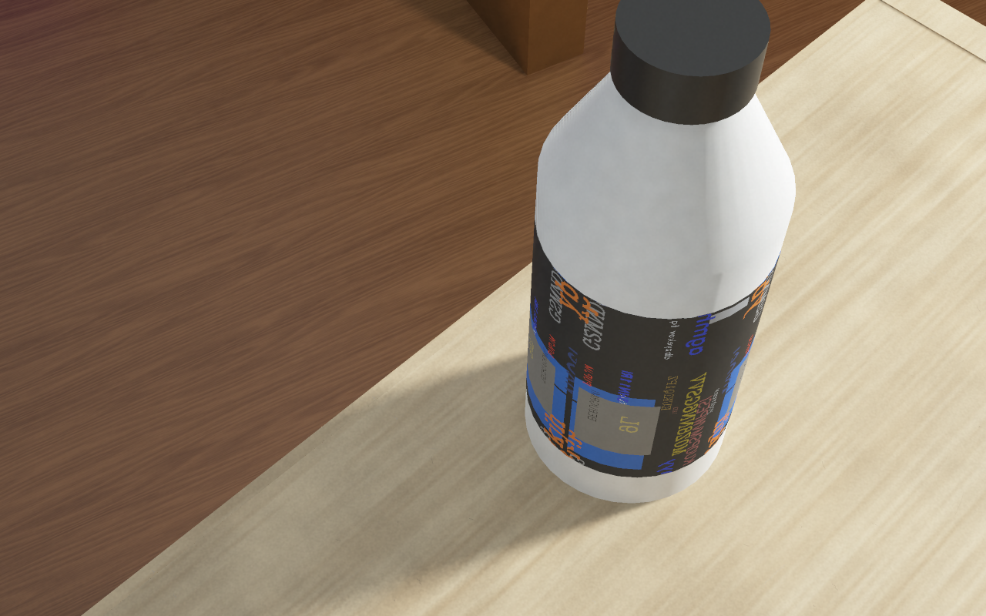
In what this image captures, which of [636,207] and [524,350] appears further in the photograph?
[524,350]

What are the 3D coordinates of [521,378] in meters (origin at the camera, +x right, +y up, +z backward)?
(0.008, -0.021, -0.376)

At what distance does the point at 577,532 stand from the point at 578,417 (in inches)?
1.55

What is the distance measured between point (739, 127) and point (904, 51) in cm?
22.6

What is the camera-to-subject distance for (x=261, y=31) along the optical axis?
7.409 ft

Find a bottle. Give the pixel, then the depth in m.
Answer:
(654,251), 0.267 m

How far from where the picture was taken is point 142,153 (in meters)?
2.09

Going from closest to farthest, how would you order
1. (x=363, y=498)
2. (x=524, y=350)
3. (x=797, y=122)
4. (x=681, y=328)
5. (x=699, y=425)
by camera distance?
(x=681, y=328), (x=699, y=425), (x=363, y=498), (x=524, y=350), (x=797, y=122)

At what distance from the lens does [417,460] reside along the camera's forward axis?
1.180 feet

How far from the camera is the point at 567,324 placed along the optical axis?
298 millimetres

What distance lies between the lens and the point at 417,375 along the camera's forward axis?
0.38 meters

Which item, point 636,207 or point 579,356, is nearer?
point 636,207

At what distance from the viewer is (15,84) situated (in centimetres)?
217.8

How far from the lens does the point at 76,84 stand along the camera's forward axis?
2.18 m

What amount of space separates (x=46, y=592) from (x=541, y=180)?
1.53 m

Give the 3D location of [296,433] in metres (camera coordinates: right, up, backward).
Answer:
(-0.272, -0.174, -1.787)

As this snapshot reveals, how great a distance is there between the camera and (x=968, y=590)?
338 mm

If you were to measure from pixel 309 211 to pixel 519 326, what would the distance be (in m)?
1.67
